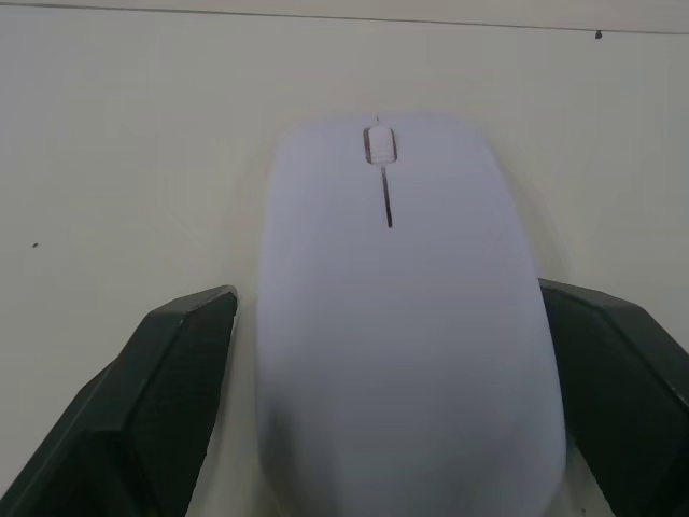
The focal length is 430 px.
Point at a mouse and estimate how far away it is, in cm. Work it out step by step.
Position in the image: (404, 324)
Opposite edges: (257, 316), (546, 316)
Size in the image = 546 - 257 = 289 px
True size ≈ 5.5 cm
Depth = focal length · true size / size in the image = 430 · 5.5 / 289 = 8.2 cm
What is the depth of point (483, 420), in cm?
7.1
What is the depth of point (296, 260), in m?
0.09
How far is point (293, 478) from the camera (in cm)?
7.0
